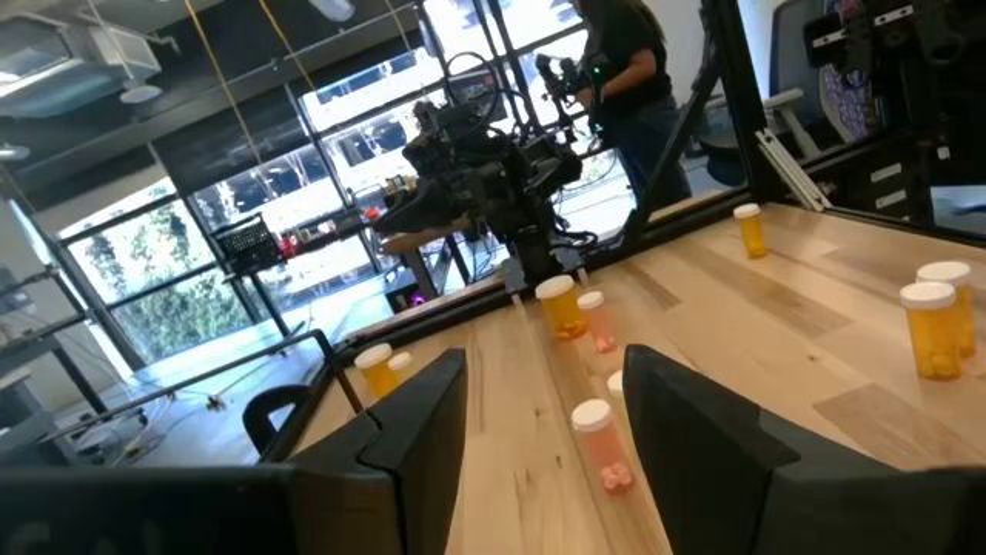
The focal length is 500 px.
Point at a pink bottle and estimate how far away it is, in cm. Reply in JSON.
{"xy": [593, 424], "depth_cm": 32.3}
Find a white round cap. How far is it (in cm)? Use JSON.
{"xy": [560, 284], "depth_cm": 57.8}
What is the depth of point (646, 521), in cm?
30.9
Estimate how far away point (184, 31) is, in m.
3.570
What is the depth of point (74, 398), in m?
3.508
